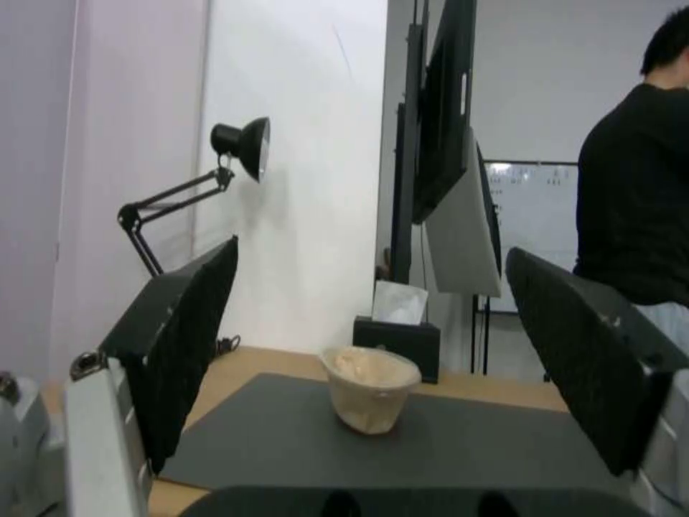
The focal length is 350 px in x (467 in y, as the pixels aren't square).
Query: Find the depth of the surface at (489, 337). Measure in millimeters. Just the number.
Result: 2877
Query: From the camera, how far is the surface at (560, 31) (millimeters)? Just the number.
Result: 2868
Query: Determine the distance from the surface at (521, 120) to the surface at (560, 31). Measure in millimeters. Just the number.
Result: 655
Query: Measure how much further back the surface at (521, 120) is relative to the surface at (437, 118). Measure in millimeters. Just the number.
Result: 1790
